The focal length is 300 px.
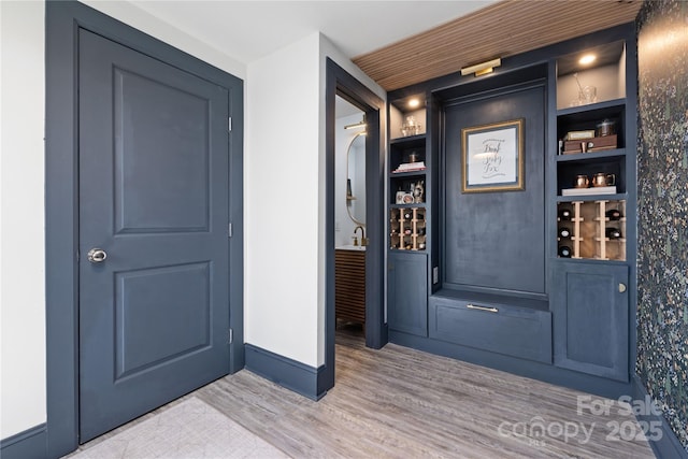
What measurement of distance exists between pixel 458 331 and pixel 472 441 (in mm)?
1015

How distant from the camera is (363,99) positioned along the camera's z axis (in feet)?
8.30

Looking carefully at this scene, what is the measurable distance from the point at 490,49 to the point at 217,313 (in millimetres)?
2793

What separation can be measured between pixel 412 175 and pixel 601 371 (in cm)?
200

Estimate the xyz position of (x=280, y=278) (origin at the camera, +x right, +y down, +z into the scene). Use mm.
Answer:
(-470, 364, 2195)

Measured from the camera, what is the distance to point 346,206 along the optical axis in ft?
12.5

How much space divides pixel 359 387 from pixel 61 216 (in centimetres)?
202

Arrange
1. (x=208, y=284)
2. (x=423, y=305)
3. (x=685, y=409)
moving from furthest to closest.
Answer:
1. (x=423, y=305)
2. (x=208, y=284)
3. (x=685, y=409)

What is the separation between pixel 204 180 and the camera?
2.11 m

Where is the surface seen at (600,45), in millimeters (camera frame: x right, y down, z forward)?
(1696, -1216, 1975)

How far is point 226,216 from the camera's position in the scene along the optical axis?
2256 mm

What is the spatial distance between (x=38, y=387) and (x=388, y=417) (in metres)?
1.79

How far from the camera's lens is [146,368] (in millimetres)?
1827

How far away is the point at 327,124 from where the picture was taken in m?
2.05

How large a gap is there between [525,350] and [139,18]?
3.37 meters

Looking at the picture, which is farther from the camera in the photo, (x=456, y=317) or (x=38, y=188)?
(x=456, y=317)

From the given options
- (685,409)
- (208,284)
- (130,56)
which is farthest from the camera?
(208,284)

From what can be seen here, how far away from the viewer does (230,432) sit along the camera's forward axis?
5.38 feet

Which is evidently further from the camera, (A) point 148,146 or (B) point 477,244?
(B) point 477,244

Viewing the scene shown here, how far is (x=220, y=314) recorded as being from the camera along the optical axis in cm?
223

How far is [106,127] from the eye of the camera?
5.41 ft

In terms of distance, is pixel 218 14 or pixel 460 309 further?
pixel 460 309

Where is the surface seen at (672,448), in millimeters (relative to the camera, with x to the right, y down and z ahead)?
(1450, 968, 1317)
